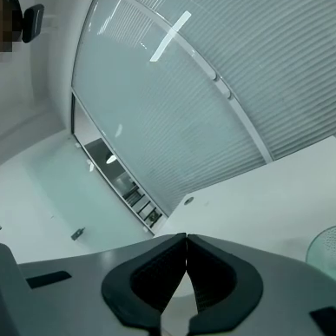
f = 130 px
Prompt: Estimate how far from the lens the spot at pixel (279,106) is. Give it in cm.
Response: Around 37.6 centimetres.

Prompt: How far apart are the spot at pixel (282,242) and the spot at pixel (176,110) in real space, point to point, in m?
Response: Estimated: 0.702 metres.

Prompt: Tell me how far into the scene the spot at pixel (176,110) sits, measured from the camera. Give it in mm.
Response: That's 676 millimetres.

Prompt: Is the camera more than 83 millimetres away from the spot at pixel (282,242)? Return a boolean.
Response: True

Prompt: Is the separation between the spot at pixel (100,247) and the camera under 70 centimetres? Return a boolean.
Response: False

